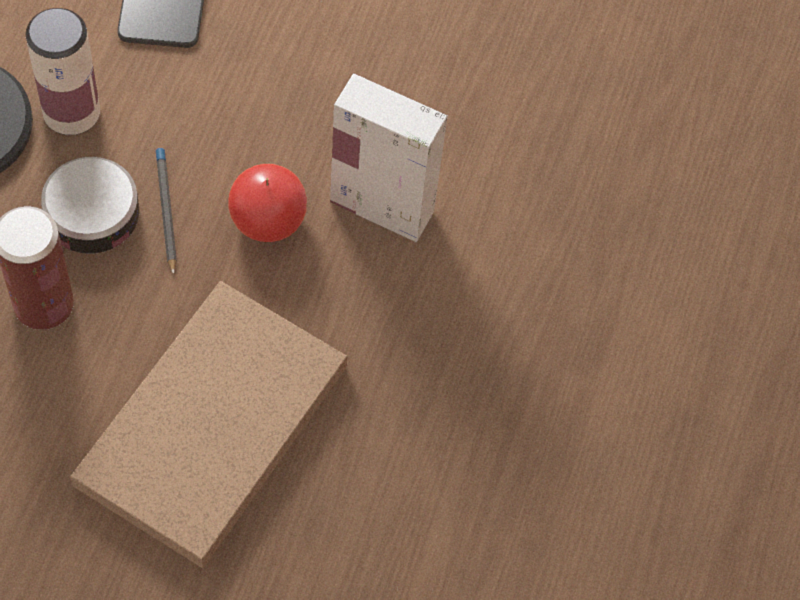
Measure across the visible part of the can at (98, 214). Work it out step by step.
Actual span ≈ 8.9 cm
Edges: (69, 161), (115, 246)
Span in pixels = √((115 - 69)² + (246 - 161)²) = 97 px
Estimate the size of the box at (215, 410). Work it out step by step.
Actual span ≈ 22.2 cm
Edges: (135, 524), (282, 318)
Span in pixels = √((282 - 135)² + (524 - 318)²) = 253 px
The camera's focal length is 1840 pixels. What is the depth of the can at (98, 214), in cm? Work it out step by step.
Depth = focal length · actual span / span in pixels = 1840 · 8.9 / 97 = 168.8 cm
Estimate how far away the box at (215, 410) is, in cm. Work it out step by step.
Depth = focal length · actual span / span in pixels = 1840 · 22.2 / 253 = 161.5 cm
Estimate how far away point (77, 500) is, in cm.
155.1
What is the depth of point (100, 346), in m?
1.616
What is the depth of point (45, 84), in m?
1.636
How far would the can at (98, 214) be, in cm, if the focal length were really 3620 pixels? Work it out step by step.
Depth = focal length · actual span / span in pixels = 3620 · 8.9 / 97 = 332.1 cm
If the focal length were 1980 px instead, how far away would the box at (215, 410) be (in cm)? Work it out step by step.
Depth = focal length · actual span / span in pixels = 1980 · 22.2 / 253 = 173.7 cm
